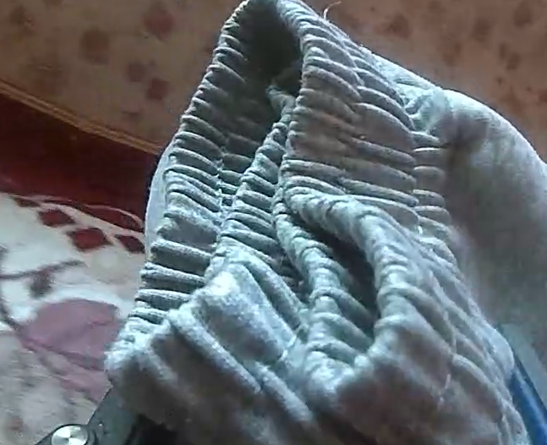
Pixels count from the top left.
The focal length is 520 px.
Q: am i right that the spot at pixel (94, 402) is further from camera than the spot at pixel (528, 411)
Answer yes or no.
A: yes
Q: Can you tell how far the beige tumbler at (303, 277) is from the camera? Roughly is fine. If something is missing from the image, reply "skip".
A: skip
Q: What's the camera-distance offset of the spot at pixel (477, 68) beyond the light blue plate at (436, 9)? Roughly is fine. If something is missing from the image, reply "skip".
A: skip
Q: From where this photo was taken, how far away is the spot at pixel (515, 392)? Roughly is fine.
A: Close to 86mm.
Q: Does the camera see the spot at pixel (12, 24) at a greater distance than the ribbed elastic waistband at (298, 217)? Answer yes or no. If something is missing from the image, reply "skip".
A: yes
